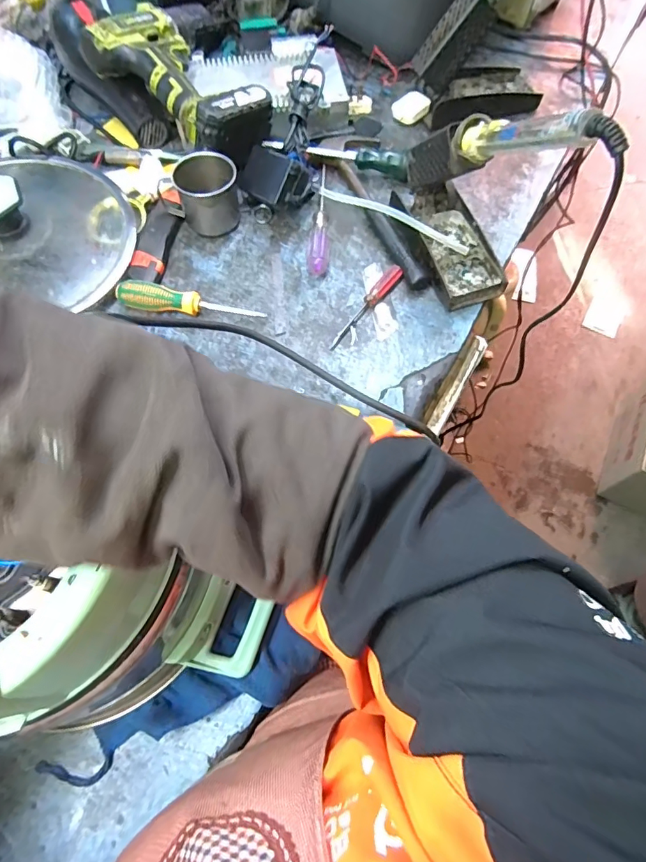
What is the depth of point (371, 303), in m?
0.48
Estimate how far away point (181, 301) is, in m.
0.47
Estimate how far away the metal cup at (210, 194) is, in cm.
52.5
